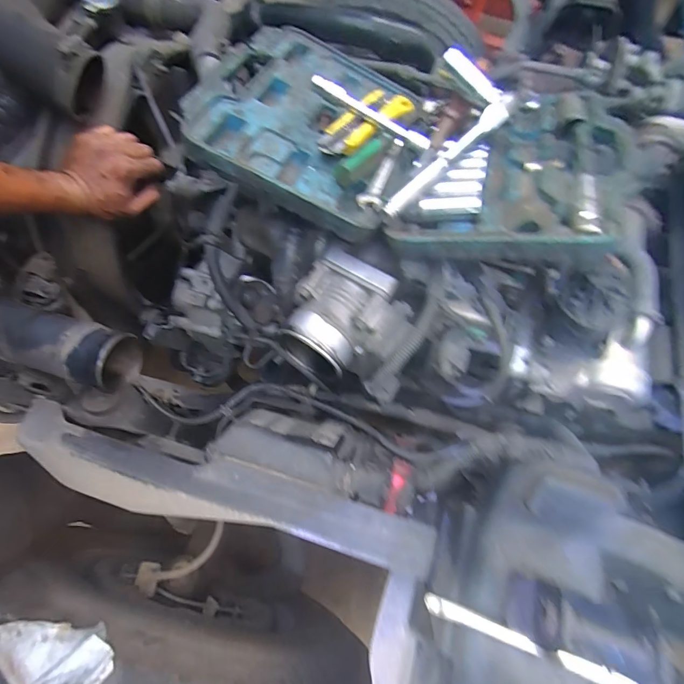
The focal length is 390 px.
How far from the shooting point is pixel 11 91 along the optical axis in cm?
47.6

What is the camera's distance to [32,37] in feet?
1.365

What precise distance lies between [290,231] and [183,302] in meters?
0.290

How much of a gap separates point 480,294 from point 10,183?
0.482m

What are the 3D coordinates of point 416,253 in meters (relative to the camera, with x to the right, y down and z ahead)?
(0.064, -0.076, 0.337)

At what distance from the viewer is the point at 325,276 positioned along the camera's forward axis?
0.374 meters

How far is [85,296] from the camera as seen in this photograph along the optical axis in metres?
0.630

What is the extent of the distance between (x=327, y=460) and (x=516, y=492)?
0.177m

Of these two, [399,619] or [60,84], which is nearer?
[399,619]

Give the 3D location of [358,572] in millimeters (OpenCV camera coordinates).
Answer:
(40, 568, 960)

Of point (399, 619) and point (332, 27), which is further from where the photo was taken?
point (332, 27)

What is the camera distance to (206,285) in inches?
21.90

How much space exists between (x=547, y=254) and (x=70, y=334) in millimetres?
425

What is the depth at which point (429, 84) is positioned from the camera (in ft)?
1.870

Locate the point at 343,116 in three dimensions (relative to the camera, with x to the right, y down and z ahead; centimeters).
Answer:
(0.2, -21.3, 36.9)

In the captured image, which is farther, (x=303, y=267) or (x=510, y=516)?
(x=303, y=267)

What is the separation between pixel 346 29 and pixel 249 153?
0.519 meters

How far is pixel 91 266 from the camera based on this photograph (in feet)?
1.911

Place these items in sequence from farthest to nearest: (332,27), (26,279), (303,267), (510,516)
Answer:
(332,27) > (26,279) > (303,267) > (510,516)

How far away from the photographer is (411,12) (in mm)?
853

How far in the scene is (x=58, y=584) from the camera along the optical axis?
1.581 feet

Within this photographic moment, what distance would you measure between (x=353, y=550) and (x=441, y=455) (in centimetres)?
12.9

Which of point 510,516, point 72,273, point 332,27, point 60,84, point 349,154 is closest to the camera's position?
point 510,516
